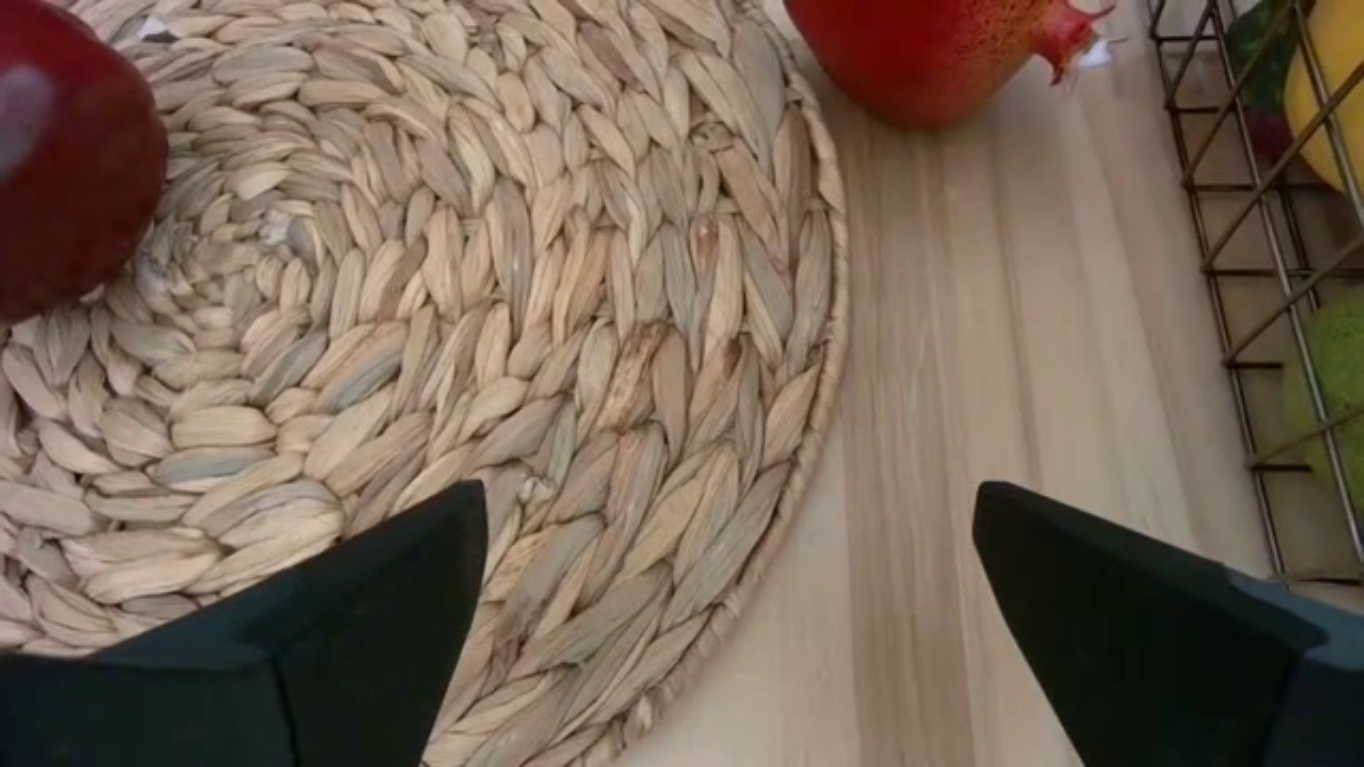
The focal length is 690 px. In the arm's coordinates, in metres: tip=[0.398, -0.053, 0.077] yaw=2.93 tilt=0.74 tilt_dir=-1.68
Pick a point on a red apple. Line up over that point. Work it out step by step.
Red apple: pixel (82, 131)
Going straight down, the gripper lands at: (746, 560)
Gap right in the image ≈ -0.177 m
Gap up in the image ≈ 0.109 m
Image right, in the arm's axes = (cos(yaw), sin(yaw)) = (cos(2.93), sin(2.93)) = (-0.978, 0.210)
Image up, in the arm's axes = (-sin(yaw), cos(yaw)) = (-0.210, -0.978)
Move = gap right * image right + gap up * image up = -0.177 * (-0.978, 0.210) + 0.109 * (-0.210, -0.978) = (0.150, -0.144) m
New position = tip + move = (0.398, -0.053) + (0.150, -0.144) = (0.548, -0.197) m
Distance to move = sqrt(0.150^2 + (-0.144)^2) = 0.208 m
Lined up to begin with (within 0.02 m)? 0.208 >= 0.02, so no
